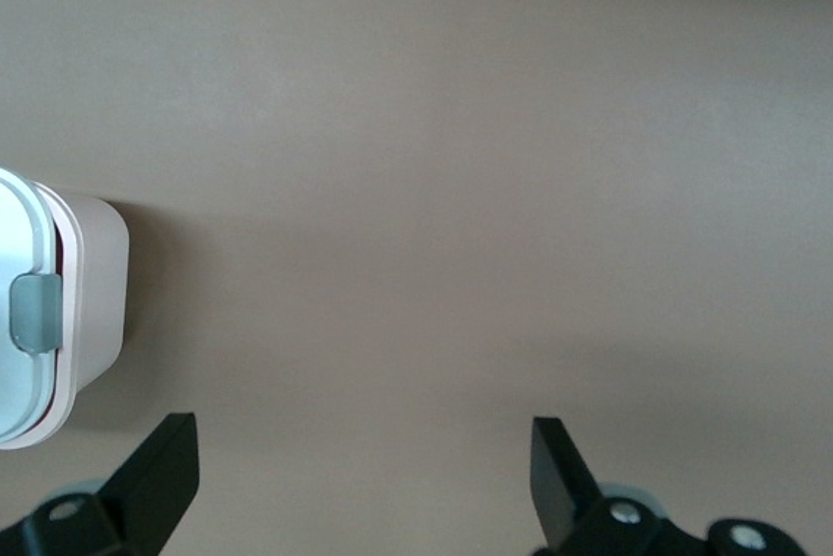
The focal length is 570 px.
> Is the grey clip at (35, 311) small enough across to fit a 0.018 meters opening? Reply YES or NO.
NO.
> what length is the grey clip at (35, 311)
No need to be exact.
Somewhere around 0.07 meters.
